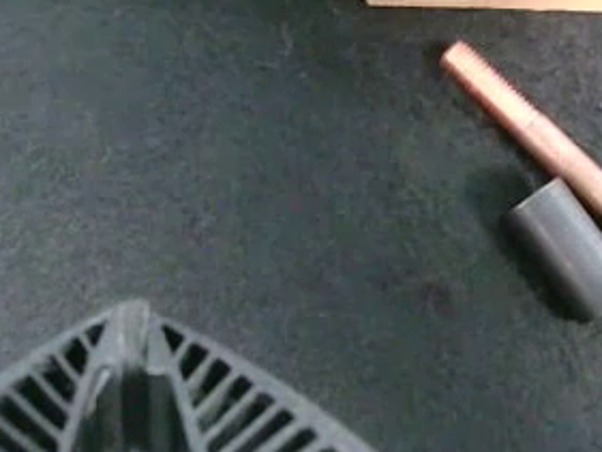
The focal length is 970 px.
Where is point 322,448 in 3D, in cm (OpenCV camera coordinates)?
(0.2, 2.3, 10.4)

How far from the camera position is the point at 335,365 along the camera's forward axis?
228mm

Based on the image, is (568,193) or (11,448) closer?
(11,448)

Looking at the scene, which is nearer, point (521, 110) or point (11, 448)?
point (11, 448)

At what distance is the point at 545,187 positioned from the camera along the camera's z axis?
0.242m

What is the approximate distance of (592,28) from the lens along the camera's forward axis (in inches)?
10.76

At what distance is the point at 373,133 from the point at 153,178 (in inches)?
2.27

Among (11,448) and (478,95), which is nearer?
(11,448)

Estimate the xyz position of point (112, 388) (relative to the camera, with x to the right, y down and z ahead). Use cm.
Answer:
(-2.3, 2.0, 11.7)

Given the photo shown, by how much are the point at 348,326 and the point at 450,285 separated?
2.9 centimetres

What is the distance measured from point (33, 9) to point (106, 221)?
0.058 metres

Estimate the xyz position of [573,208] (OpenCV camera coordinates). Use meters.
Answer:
(0.065, -0.004, 0.240)

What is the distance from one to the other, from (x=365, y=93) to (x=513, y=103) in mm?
38

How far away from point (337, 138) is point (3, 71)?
8.3cm

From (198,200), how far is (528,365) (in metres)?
0.088

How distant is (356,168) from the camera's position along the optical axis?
0.796ft

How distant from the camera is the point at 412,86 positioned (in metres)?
0.254

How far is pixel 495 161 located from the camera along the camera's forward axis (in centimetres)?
25.4

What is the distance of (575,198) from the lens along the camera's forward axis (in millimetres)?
244

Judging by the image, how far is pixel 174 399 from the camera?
0.114 metres

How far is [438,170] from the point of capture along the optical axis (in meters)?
0.249
